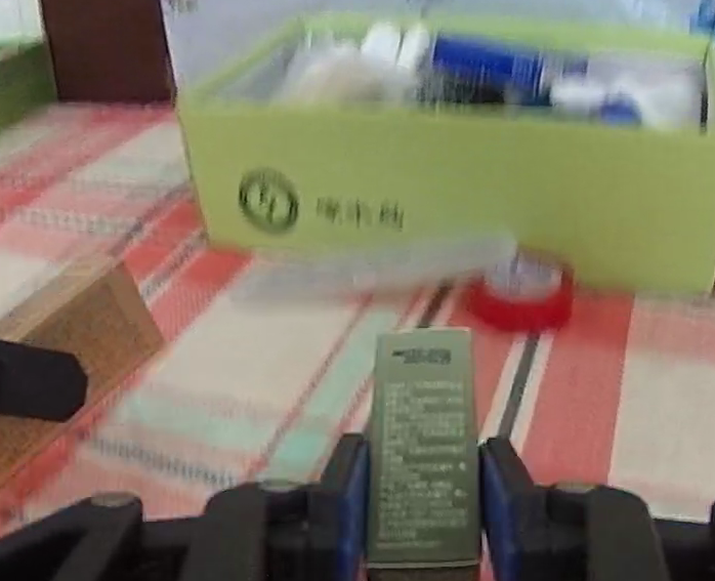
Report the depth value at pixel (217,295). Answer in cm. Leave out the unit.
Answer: 38.7
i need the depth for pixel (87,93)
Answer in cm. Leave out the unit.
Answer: 72.1
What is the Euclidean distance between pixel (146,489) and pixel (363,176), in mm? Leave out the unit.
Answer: 181
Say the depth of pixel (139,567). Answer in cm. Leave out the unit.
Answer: 8.7
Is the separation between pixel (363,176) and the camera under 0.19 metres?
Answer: no
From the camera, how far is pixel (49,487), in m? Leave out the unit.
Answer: 0.278
